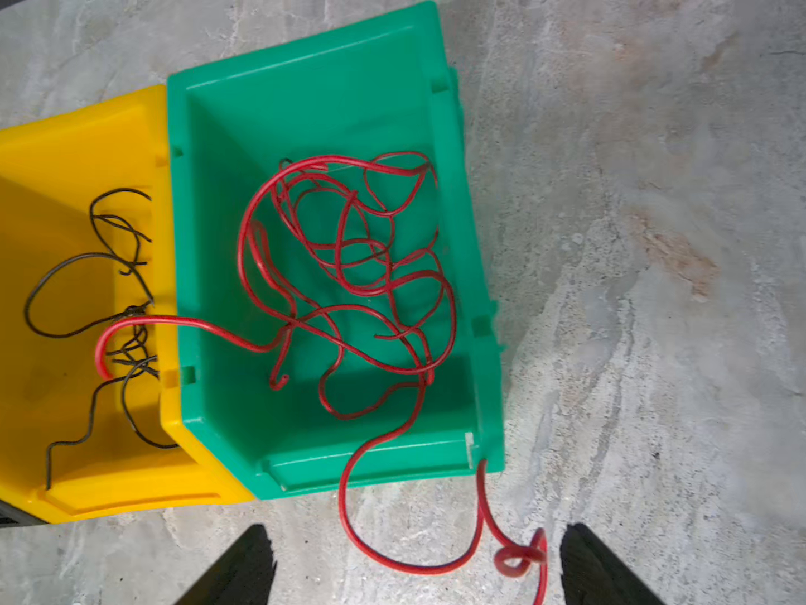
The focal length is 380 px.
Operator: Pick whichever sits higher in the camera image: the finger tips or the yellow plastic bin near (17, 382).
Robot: The yellow plastic bin near (17, 382)
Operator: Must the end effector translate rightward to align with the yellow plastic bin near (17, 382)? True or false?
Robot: False
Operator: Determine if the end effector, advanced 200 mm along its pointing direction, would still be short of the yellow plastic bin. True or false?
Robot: False
